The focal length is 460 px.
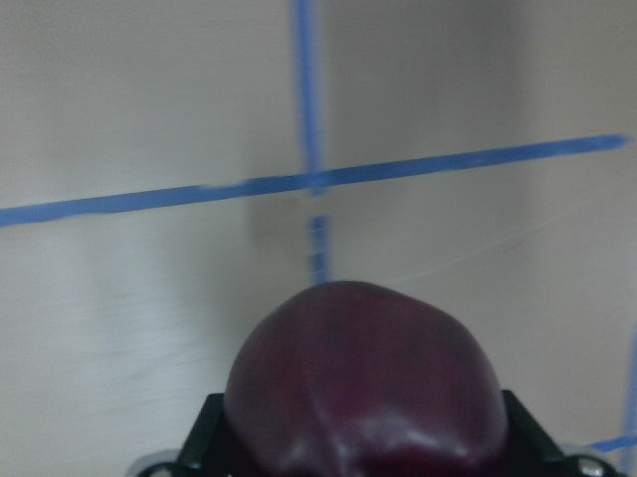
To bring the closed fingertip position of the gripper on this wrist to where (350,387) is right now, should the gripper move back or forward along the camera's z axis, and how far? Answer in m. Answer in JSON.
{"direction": "back", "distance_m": 0.029}

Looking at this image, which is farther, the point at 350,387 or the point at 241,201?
the point at 241,201

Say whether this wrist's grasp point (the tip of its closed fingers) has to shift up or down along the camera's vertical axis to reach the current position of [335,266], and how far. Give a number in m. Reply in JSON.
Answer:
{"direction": "up", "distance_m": 0.041}

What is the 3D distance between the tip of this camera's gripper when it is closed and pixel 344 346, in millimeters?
33

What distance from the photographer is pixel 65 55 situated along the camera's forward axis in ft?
0.755

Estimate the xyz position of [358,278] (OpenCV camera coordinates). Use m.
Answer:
(0.023, 0.024, 0.287)

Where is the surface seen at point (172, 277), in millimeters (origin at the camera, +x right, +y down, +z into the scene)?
(-85, 21, 265)

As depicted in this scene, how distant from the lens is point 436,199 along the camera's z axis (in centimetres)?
28.6

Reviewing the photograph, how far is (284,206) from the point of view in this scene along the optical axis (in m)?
0.268

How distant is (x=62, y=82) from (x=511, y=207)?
268 mm

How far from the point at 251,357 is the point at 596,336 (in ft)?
0.960

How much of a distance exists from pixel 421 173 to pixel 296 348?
0.173m

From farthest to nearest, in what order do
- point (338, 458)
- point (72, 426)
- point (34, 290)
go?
point (72, 426)
point (34, 290)
point (338, 458)

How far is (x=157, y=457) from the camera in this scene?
285 millimetres

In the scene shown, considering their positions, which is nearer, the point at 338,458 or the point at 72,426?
the point at 338,458

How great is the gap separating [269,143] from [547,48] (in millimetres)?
179

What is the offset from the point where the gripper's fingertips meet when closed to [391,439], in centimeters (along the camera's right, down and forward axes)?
(0.7, -0.3, -3.5)

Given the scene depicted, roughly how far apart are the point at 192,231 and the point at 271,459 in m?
0.164

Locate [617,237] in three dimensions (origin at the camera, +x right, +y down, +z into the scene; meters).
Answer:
(0.205, -0.002, 0.319)

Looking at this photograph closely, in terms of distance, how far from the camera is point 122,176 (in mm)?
248

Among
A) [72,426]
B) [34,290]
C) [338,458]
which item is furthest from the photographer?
[72,426]

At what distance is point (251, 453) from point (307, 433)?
0.052 ft

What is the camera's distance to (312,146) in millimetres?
264

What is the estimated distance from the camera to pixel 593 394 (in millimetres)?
344

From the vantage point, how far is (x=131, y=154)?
24.6 centimetres

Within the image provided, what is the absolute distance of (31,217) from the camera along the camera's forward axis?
0.798 feet
